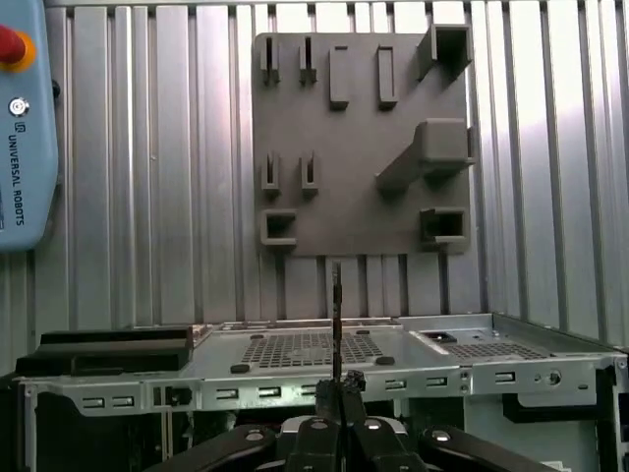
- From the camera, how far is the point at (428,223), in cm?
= 36.5
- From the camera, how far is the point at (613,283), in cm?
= 38.4
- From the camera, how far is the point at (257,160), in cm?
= 37.3
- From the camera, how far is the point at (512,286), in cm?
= 38.1
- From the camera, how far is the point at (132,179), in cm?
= 37.3
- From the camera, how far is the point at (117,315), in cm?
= 36.7
